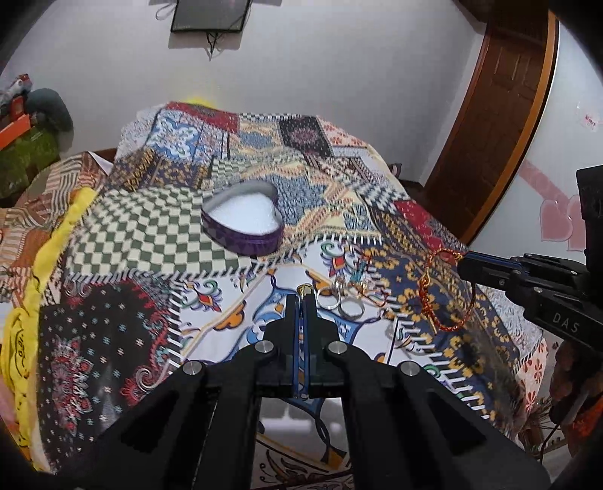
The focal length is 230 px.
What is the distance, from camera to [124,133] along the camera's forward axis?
0.406m

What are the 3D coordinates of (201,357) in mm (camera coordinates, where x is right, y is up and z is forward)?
(-79, -90, 154)

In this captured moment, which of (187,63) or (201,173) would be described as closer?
(201,173)

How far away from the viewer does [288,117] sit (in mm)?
755

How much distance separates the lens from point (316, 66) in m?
1.130

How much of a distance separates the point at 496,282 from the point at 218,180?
0.434 m

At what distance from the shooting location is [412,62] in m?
1.196

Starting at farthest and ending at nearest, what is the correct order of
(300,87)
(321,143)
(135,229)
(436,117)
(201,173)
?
1. (436,117)
2. (300,87)
3. (321,143)
4. (201,173)
5. (135,229)

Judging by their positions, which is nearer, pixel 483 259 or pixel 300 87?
pixel 483 259

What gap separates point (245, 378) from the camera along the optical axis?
6.4cm

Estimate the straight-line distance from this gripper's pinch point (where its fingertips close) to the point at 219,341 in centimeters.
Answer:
9.0

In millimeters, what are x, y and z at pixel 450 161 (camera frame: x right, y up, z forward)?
(1369, 744, 1713)

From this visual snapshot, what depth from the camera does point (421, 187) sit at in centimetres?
211.0

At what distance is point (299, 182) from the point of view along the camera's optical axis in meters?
0.378

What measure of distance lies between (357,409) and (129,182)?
0.438 meters

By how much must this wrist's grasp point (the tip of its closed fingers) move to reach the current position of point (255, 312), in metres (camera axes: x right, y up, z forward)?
(-0.039, -0.025, 0.059)

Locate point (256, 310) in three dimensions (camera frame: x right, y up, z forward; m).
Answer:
(-0.040, -0.059, 0.192)

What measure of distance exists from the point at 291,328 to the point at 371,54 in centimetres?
172.6

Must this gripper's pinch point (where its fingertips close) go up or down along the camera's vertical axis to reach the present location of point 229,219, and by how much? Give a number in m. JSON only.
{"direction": "up", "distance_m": 0.062}

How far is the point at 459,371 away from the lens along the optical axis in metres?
0.126

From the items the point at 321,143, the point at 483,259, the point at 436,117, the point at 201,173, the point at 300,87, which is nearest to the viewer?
the point at 483,259

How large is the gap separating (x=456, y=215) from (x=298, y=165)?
6.127 feet

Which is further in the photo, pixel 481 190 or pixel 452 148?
pixel 452 148

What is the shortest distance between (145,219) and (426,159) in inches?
93.43

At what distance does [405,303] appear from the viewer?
19.6 cm

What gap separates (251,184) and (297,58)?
1287mm

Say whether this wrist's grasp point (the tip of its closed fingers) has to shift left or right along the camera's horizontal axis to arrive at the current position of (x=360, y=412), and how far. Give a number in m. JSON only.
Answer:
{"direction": "right", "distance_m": 0.017}
